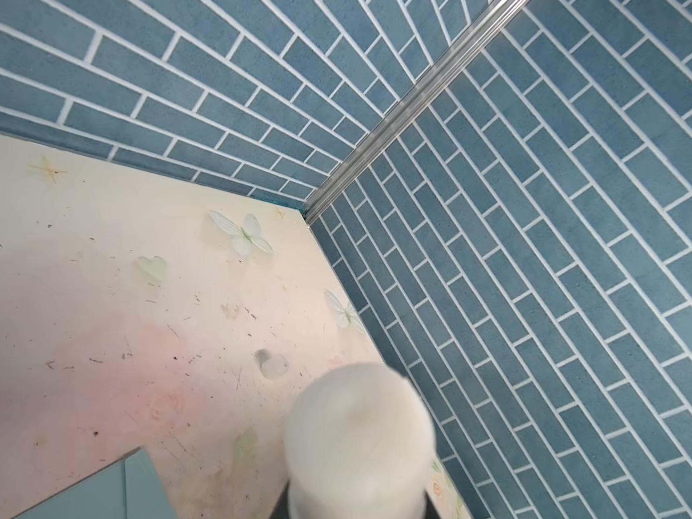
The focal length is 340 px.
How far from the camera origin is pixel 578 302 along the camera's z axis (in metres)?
0.56

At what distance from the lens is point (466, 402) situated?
64.4cm

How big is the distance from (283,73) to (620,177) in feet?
1.79

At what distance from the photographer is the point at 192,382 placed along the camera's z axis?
345mm

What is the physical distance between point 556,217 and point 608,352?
224mm

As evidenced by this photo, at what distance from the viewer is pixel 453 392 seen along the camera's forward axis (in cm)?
65.7

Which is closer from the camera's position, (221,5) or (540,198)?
(221,5)

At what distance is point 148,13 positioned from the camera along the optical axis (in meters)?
0.37

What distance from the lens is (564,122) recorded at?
0.58 meters

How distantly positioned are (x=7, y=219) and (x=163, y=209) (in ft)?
0.54

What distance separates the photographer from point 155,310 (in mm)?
364

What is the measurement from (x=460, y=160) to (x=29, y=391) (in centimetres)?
67.8

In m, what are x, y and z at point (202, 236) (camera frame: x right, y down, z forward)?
(-0.206, -0.028, 0.489)

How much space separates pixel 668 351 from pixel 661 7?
484mm

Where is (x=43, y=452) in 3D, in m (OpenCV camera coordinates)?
(-0.217, 0.129, 0.232)

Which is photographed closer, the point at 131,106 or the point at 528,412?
the point at 131,106

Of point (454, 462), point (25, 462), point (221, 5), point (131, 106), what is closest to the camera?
point (25, 462)

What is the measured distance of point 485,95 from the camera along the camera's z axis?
2.135 feet

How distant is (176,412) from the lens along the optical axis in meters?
0.32

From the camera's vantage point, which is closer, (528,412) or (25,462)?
(25,462)

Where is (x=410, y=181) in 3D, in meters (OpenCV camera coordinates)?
(0.135, -0.147, 0.718)

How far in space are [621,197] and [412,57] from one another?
0.41 metres

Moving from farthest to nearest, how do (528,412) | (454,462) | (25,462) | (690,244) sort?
(454,462) → (528,412) → (690,244) → (25,462)
